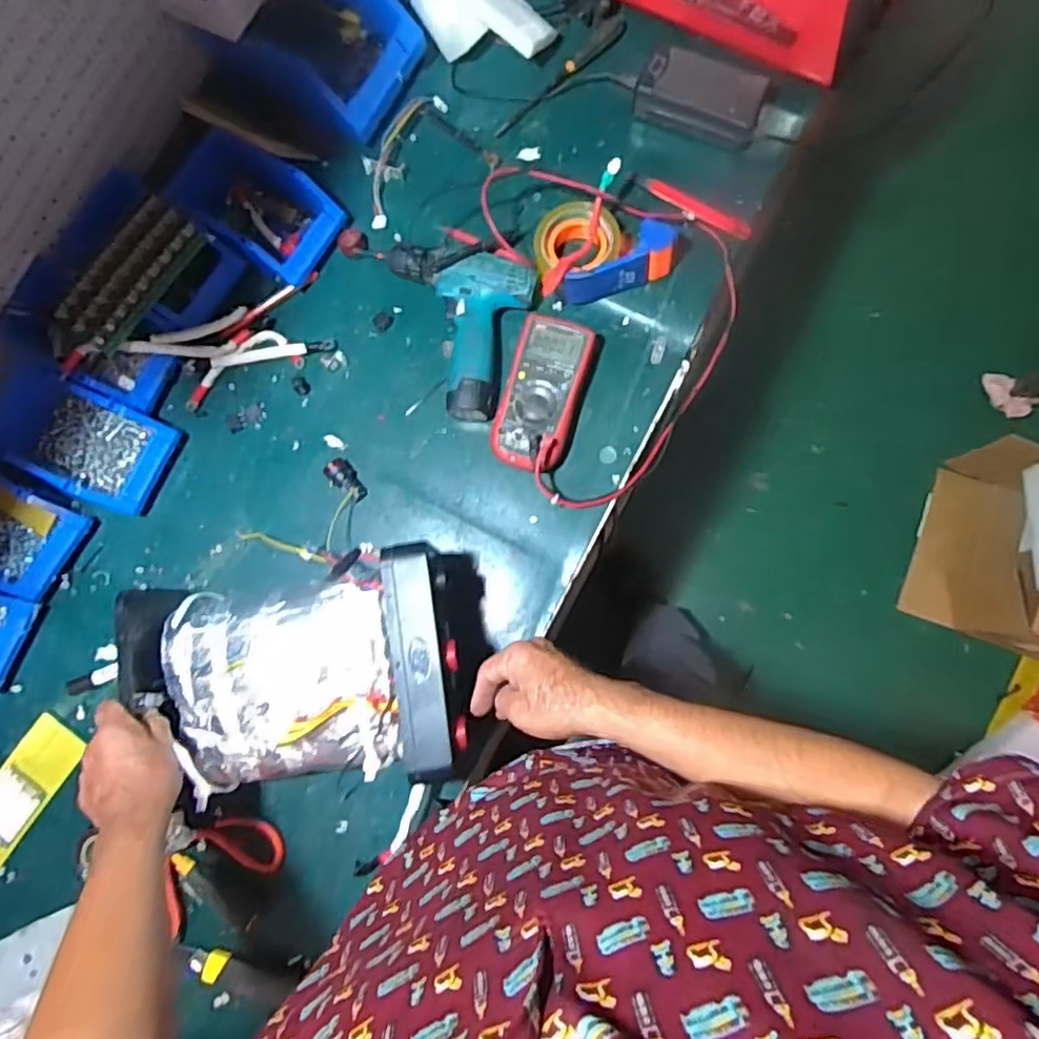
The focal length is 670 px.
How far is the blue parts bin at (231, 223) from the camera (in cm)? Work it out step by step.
Endpoints: (189, 155), (327, 257)
Actual span: about 20.9 cm
Span in pixels = sqrt((327 - 189)^2 + (257 - 155)^2) = 172 px
Depth = focal length * actual span / span in pixels = 670 * 20.9 / 172 = 81.4 cm
